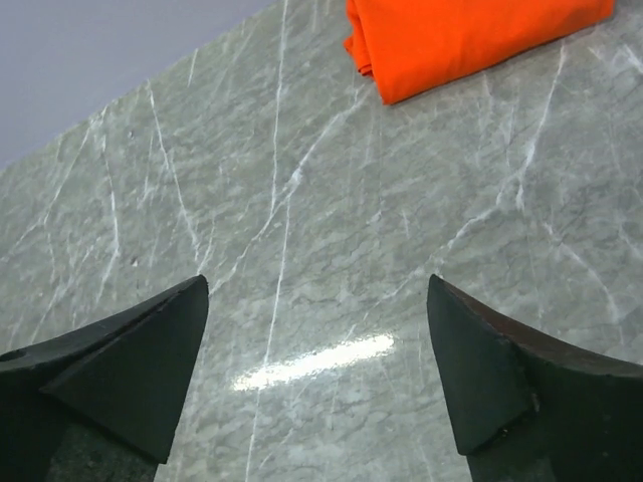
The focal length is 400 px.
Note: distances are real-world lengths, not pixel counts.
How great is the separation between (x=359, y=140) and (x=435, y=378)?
9.25 inches

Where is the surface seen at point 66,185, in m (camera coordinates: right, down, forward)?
(-0.397, -0.081, 0.591)

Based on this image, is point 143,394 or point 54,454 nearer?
point 54,454

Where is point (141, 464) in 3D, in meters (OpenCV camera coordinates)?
(-0.047, 0.057, 0.098)

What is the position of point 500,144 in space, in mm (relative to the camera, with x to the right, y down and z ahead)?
(148, -82, 340)

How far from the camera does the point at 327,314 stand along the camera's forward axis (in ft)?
1.179

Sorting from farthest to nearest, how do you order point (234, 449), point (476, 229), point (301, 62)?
point (301, 62)
point (234, 449)
point (476, 229)

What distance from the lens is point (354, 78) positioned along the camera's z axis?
42.6 cm

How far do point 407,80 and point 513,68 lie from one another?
0.313 feet

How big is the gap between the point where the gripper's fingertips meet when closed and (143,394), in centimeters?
6.9

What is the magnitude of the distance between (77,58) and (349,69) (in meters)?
0.390

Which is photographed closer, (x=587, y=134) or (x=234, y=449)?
(x=587, y=134)

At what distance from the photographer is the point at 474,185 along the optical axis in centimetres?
33.9

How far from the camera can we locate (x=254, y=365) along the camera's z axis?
1.227ft

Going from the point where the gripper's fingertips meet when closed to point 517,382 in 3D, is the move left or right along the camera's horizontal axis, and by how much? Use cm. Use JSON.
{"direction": "right", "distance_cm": 4.2}

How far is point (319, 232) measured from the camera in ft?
1.272

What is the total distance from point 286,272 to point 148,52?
0.401 m

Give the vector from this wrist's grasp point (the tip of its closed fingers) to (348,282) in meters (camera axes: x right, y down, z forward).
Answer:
(0.022, 0.021, 0.211)

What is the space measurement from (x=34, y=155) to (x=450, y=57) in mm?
675

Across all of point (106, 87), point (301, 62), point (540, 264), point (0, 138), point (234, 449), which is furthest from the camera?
point (0, 138)

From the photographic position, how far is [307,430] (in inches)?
13.21

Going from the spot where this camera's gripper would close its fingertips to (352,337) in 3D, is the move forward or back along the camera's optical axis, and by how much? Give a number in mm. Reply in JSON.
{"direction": "forward", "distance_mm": 194}

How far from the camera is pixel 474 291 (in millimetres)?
314

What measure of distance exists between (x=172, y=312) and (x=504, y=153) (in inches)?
12.19

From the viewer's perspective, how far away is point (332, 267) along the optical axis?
0.371 m

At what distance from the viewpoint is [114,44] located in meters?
0.532

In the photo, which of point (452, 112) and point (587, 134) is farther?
point (452, 112)
